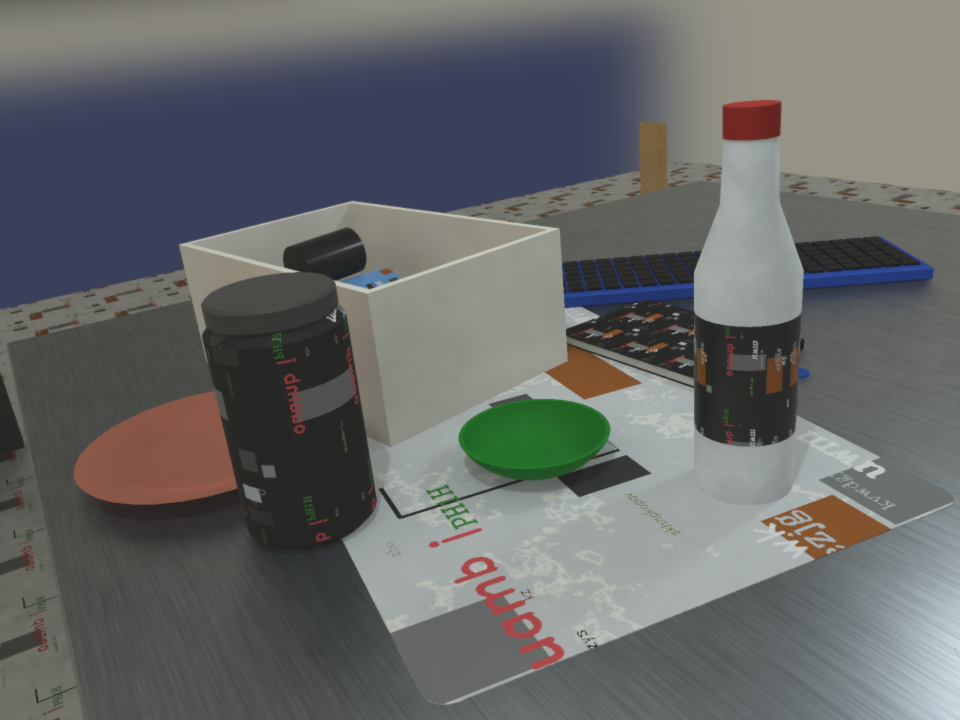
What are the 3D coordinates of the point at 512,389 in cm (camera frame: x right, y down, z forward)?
(2.7, 2.5, 69.7)

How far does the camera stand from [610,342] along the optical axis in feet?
2.46

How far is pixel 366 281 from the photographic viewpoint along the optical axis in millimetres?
802

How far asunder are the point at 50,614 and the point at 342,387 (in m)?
1.81

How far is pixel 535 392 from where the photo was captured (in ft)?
2.25

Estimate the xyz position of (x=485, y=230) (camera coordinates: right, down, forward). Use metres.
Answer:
(0.005, -0.117, 0.756)

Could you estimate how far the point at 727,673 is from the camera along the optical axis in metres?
0.38

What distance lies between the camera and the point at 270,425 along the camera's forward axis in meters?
0.47

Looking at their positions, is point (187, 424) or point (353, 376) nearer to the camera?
point (353, 376)

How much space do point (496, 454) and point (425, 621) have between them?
6.75 inches

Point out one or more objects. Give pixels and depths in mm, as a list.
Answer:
- cylinder [328,254]: 775 mm
- jar [290,408]: 466 mm

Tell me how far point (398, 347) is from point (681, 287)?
1.239ft

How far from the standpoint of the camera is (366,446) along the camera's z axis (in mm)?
519

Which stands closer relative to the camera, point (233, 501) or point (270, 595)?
point (270, 595)

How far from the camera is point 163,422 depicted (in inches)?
26.62

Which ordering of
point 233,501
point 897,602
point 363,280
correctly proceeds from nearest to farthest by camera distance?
point 897,602, point 233,501, point 363,280

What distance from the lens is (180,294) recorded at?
4.41 meters

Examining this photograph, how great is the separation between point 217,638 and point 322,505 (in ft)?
0.30
